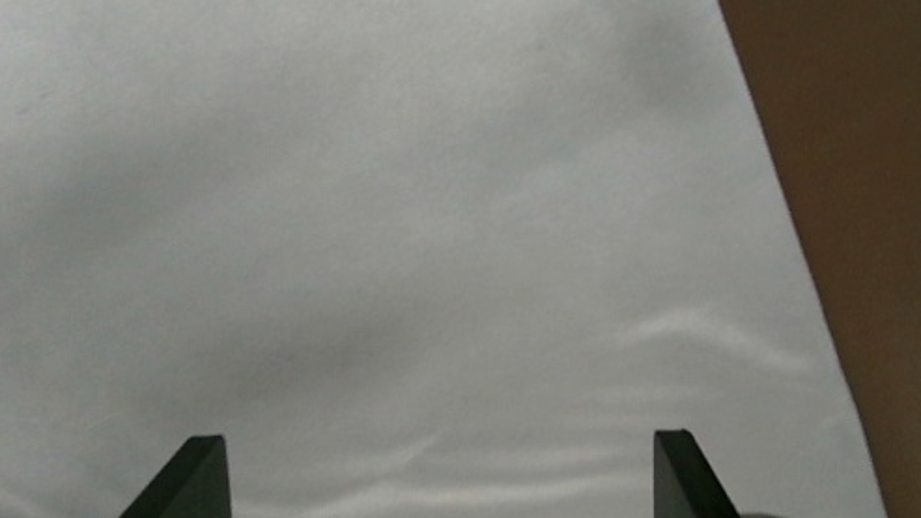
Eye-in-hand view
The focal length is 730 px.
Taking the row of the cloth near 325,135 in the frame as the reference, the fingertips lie below it.
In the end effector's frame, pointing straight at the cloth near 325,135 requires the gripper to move up.
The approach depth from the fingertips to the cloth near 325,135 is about 10 centimeters.
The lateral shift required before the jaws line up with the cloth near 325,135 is 5 centimeters left.
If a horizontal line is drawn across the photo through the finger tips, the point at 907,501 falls below it.
